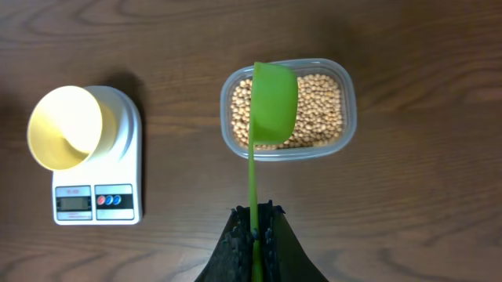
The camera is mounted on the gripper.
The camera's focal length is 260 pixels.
Toward the yellow bowl at 72,124, the scale at 96,188 must move in the image in this vertical direction: up.
To sit at the horizontal centre of the frame, the yellow bowl at 72,124 should move right.
The direction the scale at 96,188 must move sideways to be horizontally centred in the image is right.
